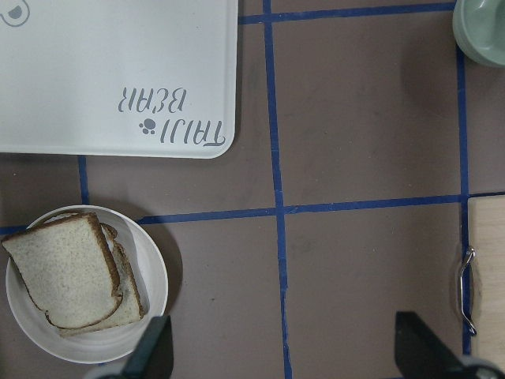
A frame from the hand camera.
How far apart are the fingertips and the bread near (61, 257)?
0.357 meters
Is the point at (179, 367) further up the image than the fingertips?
no
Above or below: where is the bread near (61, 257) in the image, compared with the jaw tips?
above
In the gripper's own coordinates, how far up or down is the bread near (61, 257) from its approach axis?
0.050 meters down
